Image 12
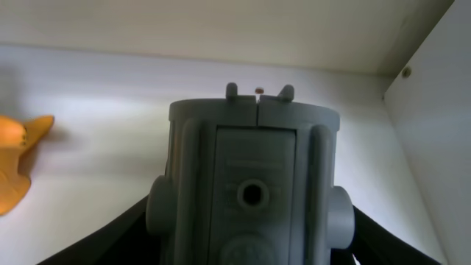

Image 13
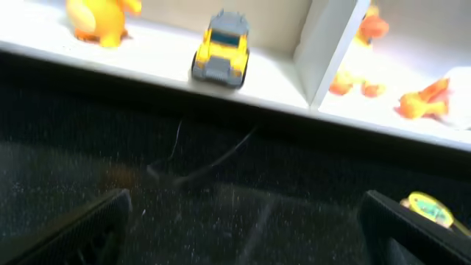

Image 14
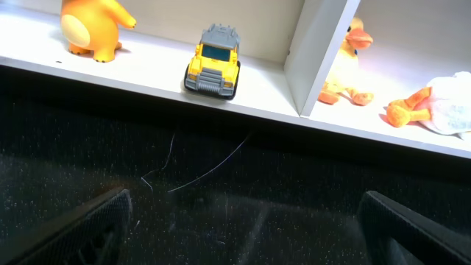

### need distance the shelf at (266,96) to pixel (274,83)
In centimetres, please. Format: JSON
{"answer_cm": 5.4}

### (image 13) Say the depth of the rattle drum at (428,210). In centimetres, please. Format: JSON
{"answer_cm": 30.8}

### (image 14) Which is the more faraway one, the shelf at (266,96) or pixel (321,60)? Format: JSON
{"answer": "shelf at (266,96)"}

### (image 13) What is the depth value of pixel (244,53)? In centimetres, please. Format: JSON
{"answer_cm": 26.2}

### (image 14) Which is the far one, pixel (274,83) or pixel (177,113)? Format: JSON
{"answer": "pixel (177,113)"}

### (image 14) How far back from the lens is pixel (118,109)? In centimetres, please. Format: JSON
{"answer_cm": 39.9}

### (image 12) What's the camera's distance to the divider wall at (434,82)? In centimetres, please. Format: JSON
{"answer_cm": 14.8}

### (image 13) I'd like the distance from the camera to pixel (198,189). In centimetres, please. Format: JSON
{"answer_cm": 27.9}

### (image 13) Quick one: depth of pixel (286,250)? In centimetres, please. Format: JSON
{"answer_cm": 24.0}

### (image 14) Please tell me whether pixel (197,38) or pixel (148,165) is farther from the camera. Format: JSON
{"answer": "pixel (197,38)"}

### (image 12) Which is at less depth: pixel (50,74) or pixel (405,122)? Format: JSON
{"answer": "pixel (405,122)"}

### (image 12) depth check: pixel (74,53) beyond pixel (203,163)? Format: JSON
{"answer": true}

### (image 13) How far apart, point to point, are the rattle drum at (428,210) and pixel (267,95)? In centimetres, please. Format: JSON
{"answer_cm": 26.0}

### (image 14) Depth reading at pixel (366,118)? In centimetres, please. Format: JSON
{"answer_cm": 32.7}

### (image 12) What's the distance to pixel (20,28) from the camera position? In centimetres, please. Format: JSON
{"answer_cm": 21.7}

